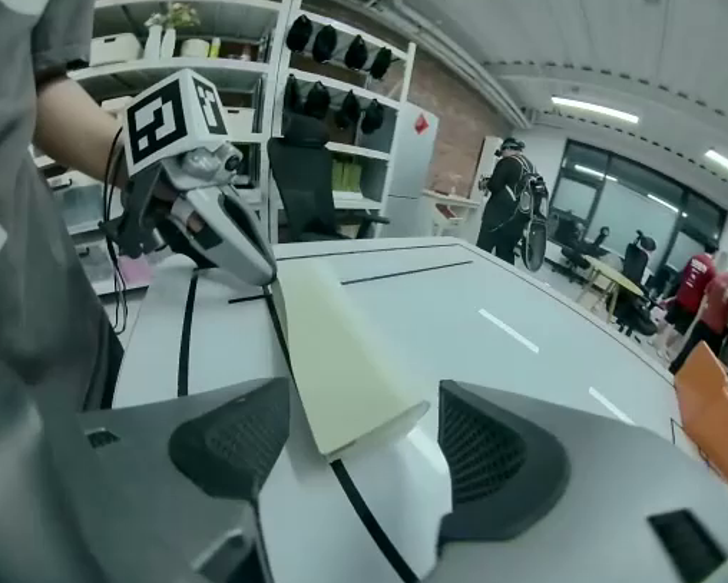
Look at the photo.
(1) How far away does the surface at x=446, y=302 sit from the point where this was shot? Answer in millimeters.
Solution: approx. 251 mm
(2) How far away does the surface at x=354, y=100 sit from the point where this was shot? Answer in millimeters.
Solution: approx. 1112 mm
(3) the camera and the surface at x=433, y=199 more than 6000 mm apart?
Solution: no
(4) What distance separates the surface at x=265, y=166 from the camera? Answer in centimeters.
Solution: approx. 113.6 cm
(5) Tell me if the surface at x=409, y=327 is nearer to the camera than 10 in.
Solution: yes
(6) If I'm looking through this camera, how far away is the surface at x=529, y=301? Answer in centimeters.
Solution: approx. 29.0 cm
